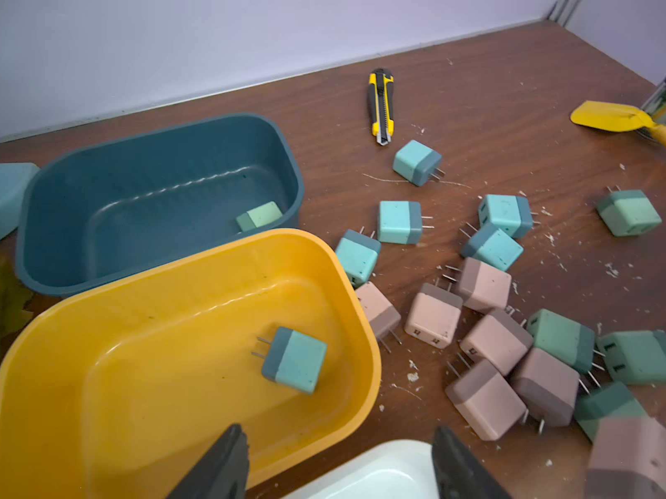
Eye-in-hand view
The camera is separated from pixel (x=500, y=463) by 211 millimeters.
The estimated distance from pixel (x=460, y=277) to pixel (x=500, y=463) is 147 millimeters.
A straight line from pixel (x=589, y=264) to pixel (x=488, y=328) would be 176 millimeters long.
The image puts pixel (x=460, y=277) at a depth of 271 millimeters.
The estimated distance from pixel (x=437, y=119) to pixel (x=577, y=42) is 409 millimeters.
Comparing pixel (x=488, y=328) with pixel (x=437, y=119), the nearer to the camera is pixel (x=488, y=328).
